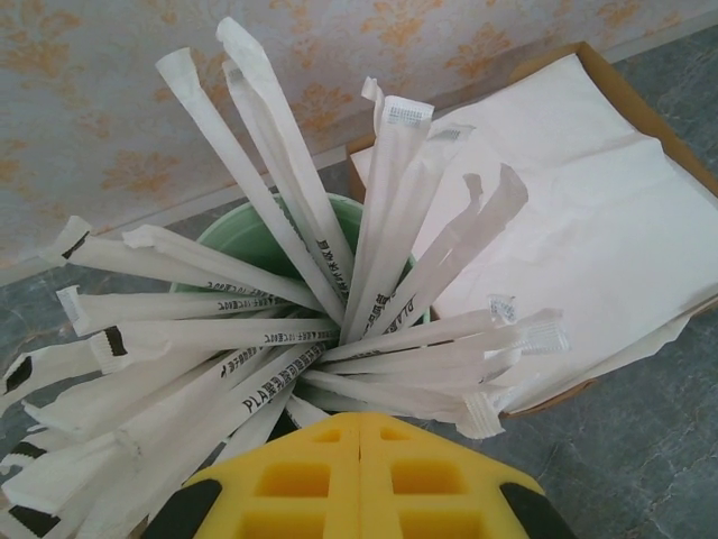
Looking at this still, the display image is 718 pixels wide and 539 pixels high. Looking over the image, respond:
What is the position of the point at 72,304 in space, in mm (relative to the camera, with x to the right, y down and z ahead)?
(-78, 9, 121)

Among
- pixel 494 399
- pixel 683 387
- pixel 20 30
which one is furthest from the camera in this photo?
pixel 683 387

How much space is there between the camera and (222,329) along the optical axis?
158mm

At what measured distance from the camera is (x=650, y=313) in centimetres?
27.8

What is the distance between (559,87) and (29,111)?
359mm

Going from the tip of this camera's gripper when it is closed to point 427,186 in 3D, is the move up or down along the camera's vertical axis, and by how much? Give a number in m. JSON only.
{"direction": "up", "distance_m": 0.061}

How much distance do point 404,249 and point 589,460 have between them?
9.11 inches

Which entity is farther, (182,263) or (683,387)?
(683,387)

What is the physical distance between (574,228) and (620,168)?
58 millimetres

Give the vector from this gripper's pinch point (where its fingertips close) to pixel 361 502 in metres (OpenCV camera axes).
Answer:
(0.000, -0.004, -0.035)

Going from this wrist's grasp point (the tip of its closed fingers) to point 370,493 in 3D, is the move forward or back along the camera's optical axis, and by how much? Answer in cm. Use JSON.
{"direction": "back", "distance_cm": 3.3}

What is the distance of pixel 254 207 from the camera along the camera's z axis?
17.9 cm

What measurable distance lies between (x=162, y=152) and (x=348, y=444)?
1.008ft

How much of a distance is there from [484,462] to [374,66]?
318 mm

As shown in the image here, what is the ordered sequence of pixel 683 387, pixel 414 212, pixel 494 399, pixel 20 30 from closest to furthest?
pixel 494 399, pixel 414 212, pixel 20 30, pixel 683 387

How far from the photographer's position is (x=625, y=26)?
0.402 m

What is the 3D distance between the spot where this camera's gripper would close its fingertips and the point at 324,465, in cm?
2.5

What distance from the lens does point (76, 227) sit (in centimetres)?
12.4

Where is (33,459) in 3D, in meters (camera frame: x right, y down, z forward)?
(-0.071, 0.042, 0.097)

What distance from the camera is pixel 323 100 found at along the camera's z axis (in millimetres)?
340

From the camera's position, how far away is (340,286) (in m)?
0.211

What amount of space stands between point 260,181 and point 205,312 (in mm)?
56

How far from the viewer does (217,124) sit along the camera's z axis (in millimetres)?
155

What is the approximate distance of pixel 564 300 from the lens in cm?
28.2

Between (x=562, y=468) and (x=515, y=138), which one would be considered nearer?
(x=562, y=468)

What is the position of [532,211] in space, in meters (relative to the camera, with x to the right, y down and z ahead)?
(0.124, -0.041, 0.305)
